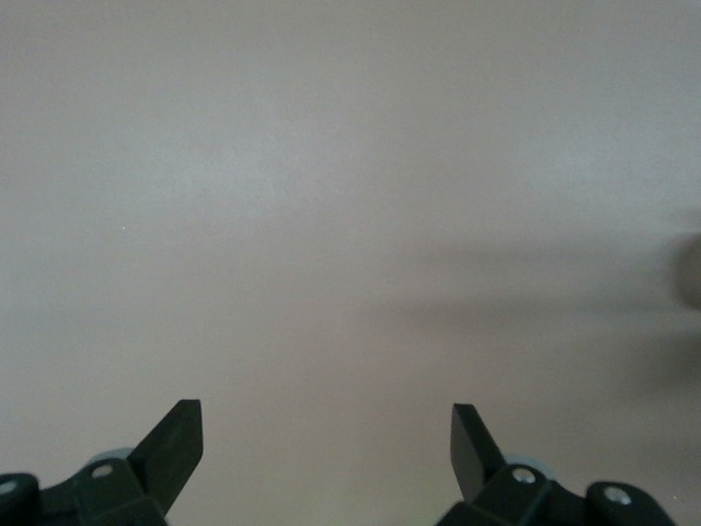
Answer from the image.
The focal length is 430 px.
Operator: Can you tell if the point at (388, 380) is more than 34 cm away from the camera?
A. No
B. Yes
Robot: B. Yes
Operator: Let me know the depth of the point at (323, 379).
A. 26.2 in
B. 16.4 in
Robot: A. 26.2 in
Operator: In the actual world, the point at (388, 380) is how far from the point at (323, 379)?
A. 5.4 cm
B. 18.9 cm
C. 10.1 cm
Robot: C. 10.1 cm
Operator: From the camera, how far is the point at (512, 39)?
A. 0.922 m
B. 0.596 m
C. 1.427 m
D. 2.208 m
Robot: B. 0.596 m
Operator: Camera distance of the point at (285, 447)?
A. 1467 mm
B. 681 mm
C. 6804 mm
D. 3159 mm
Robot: B. 681 mm
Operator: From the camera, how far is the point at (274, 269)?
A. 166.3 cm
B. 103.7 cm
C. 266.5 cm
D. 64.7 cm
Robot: D. 64.7 cm
